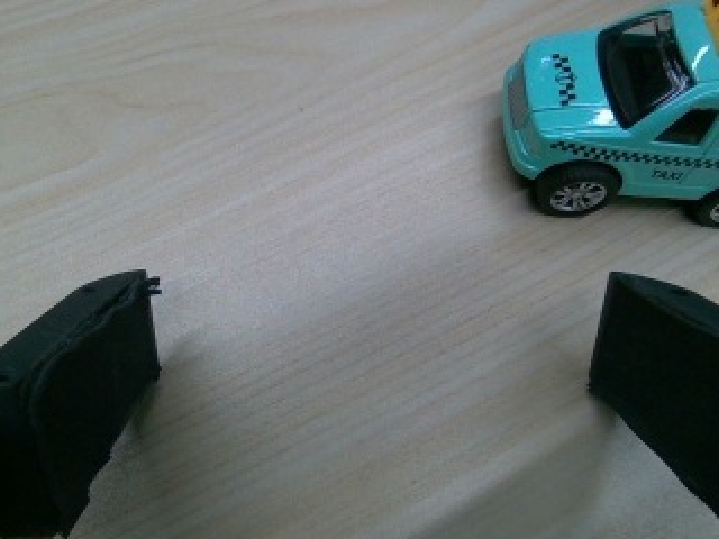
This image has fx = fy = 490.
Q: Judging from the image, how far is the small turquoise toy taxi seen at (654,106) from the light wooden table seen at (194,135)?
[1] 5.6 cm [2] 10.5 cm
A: 2
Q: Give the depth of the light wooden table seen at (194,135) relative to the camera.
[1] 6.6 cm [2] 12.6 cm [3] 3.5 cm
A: 2
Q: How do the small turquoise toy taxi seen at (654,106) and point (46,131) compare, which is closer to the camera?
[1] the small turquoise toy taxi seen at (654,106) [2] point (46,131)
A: 1
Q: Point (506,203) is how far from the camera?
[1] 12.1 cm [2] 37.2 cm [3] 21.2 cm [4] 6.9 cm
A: 1
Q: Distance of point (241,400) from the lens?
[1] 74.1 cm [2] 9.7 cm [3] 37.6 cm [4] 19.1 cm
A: 2
